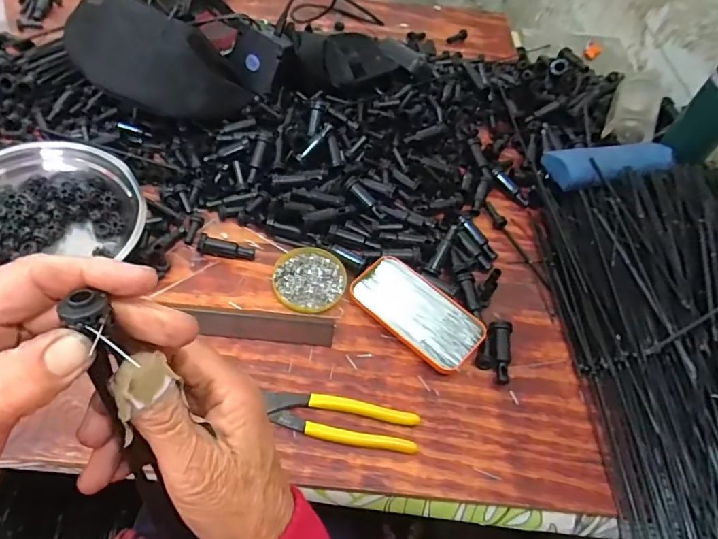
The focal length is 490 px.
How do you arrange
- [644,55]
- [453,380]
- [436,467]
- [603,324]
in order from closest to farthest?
1. [436,467]
2. [453,380]
3. [603,324]
4. [644,55]

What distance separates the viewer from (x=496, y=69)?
873mm

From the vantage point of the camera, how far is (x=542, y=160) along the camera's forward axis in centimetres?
69.4

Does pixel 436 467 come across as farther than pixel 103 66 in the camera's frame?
No

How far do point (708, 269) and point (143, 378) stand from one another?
23.91 inches

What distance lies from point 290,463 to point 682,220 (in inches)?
20.94

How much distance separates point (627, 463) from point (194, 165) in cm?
59.4

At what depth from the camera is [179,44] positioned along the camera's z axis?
1.990ft

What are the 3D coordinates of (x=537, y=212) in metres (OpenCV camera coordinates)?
(0.234, -0.075, 0.678)

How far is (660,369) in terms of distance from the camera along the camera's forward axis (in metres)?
0.539

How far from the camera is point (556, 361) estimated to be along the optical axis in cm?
55.3

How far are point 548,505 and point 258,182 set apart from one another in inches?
18.68

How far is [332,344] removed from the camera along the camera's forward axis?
1.702 feet

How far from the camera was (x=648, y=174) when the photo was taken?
26.08 inches

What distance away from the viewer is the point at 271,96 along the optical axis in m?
0.694

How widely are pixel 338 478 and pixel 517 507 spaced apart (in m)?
0.170

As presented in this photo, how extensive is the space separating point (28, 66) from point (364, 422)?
0.697m

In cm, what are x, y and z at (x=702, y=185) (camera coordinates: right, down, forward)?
(41.5, -10.2, 64.3)

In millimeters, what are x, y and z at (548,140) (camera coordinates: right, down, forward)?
(273, -188, 749)

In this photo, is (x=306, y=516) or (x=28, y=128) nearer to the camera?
(x=306, y=516)

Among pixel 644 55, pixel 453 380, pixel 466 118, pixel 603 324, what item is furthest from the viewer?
pixel 644 55

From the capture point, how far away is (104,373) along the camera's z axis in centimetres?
19.4
